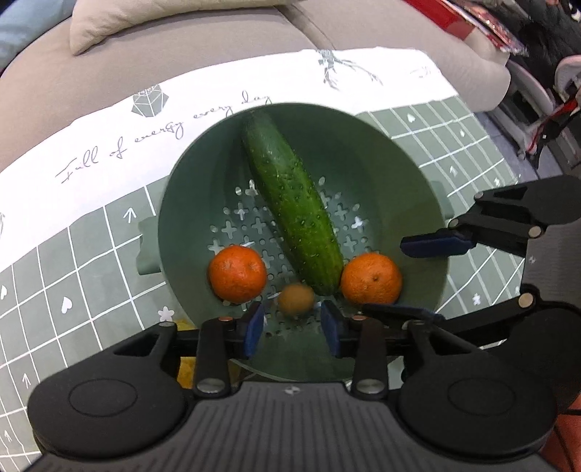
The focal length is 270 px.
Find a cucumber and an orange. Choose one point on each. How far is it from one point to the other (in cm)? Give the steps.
Cucumber: at (289, 192), depth ≈ 18.3 cm
Orange: at (236, 271), depth ≈ 18.8 cm
Difference across the image ≈ 6.6 cm
Depth difference = 18.8 − 18.3 = 0.5 cm
Distance = √(difference across the image² + depth difference²) = √(6.6² + 0.5²) = 6.6 cm
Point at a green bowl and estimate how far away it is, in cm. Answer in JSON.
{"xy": [378, 199], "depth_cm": 23.9}
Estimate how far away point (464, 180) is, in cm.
32.2
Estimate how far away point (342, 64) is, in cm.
35.9
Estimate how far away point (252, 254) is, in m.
0.200
